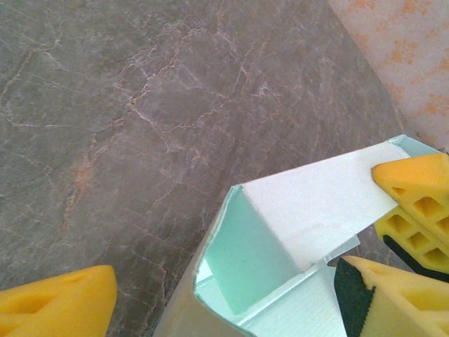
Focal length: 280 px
**Is the paper box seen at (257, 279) less than 0.4 inches away from the gripper tips or not?**
Nope

